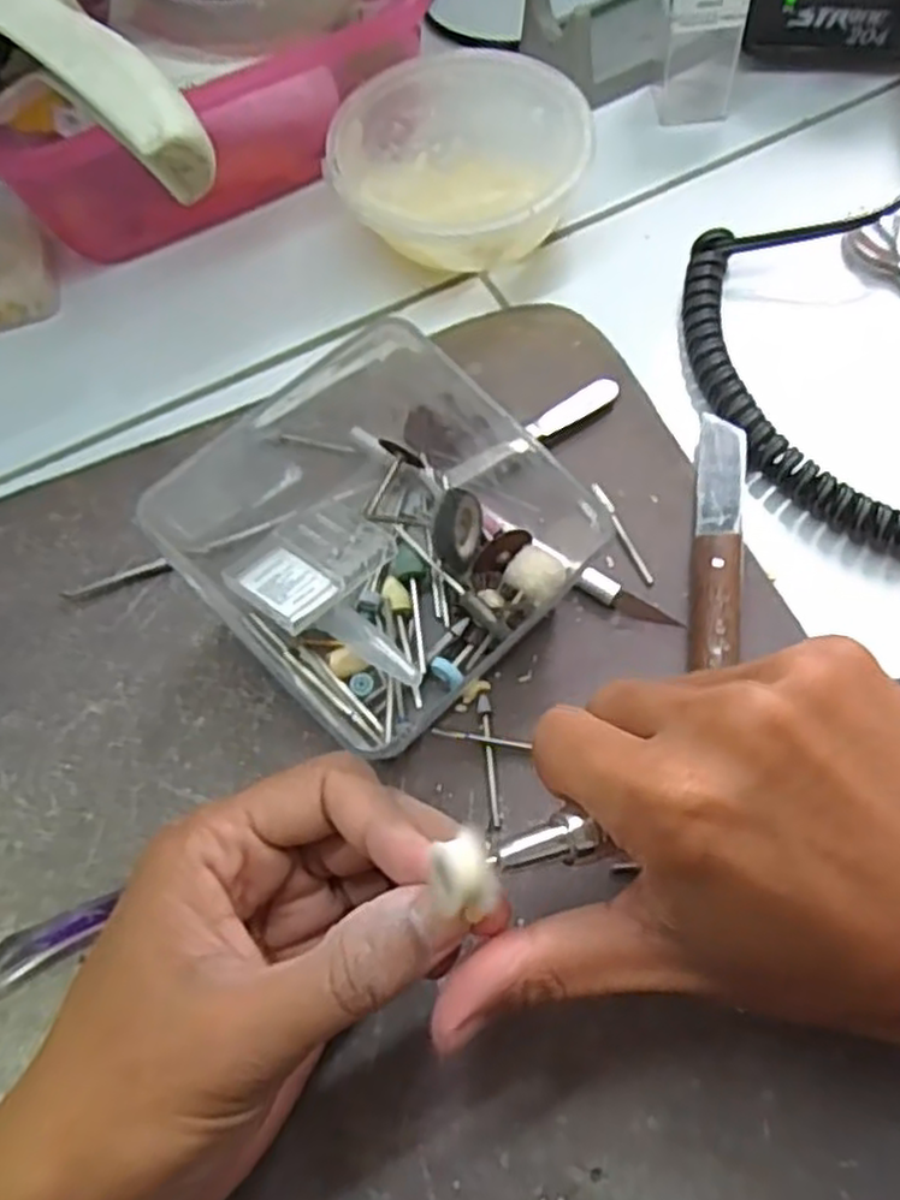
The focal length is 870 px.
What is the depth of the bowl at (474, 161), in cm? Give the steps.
Edges: (323, 159), (591, 159)
Physical size ~ 11.0 cm
Size in the image = 591 - 323 = 268 px
Depth = focal length * physical size / size in the image = 870 * 11.0 / 268 = 35.7 cm
